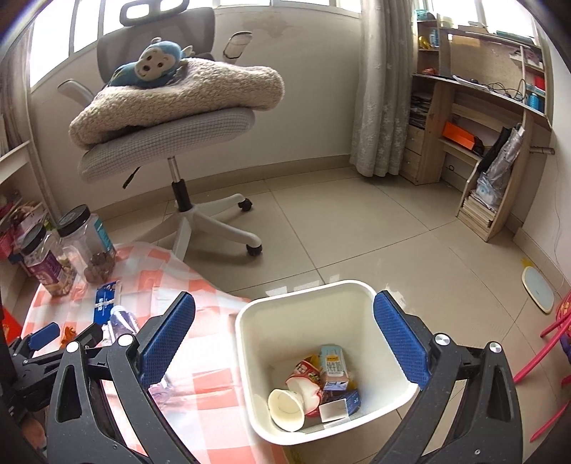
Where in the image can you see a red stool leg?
(550, 343)

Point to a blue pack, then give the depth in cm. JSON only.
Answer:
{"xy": [352, 400], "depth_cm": 33.2}

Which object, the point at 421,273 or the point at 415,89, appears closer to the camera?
the point at 421,273

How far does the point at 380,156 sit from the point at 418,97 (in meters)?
0.509

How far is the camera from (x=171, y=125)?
381 millimetres

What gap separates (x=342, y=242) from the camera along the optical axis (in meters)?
0.830

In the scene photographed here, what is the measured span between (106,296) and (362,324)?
0.486 meters

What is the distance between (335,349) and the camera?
43.4 cm

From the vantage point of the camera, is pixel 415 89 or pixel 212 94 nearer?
pixel 212 94

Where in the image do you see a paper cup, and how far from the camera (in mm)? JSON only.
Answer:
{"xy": [286, 409], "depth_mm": 285}

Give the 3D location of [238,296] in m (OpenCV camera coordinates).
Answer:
(-0.145, 0.195, 0.654)

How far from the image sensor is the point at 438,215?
94.9 centimetres

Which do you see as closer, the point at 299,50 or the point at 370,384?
the point at 370,384

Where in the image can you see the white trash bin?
(250, 357)

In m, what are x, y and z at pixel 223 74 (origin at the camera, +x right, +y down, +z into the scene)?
(-0.139, -0.355, 0.382)

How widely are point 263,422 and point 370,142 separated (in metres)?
1.241

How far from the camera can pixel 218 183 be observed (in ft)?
4.027

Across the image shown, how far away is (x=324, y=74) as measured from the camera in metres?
1.016

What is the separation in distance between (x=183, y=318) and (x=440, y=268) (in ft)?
2.888

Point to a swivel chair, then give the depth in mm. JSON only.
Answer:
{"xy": [178, 129], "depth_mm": 383}

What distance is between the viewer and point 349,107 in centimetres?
118.0

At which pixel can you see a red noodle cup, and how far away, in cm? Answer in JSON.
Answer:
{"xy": [307, 378], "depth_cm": 36.2}

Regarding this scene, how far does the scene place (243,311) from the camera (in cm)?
31.7
